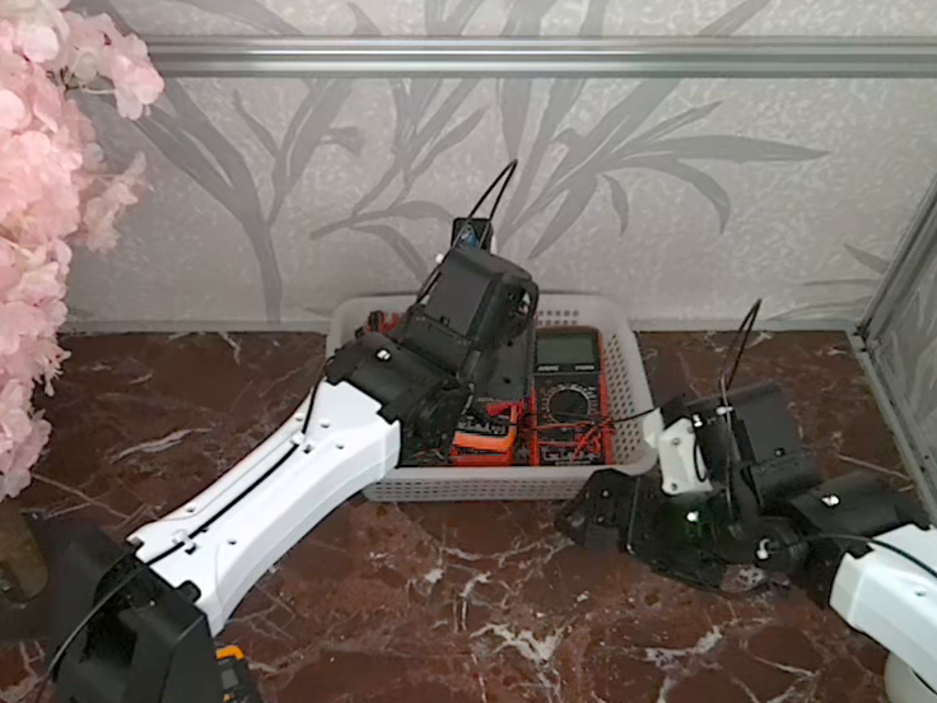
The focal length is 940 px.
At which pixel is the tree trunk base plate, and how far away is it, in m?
(10, 539), 0.906 m
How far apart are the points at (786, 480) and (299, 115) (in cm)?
66.4
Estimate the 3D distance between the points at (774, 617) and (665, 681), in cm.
14.3
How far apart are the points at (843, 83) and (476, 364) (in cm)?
61.4
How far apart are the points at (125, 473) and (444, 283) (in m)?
0.58
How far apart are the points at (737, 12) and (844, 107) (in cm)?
18.5
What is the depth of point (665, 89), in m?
1.03
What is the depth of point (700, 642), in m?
0.95
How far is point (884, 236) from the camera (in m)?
1.17
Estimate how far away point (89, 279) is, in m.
1.21
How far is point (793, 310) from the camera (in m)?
1.27
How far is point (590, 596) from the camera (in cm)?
98.8
